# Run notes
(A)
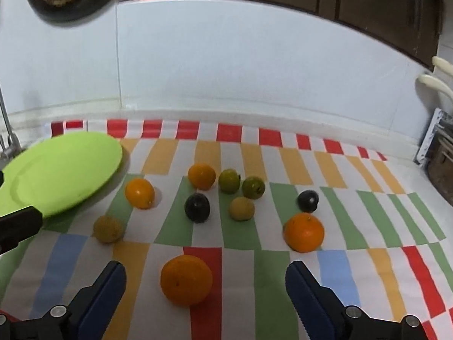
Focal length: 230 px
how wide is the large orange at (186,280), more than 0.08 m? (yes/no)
no
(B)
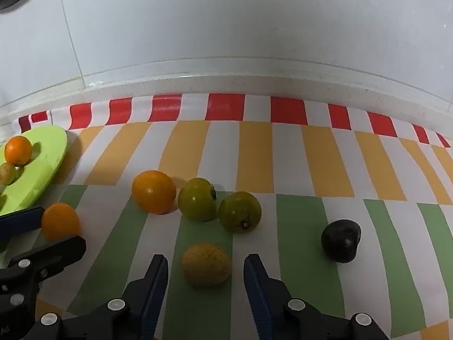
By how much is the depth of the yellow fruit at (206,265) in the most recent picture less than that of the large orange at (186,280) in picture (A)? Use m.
0.040 m
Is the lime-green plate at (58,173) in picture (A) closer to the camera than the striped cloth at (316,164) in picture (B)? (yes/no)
no
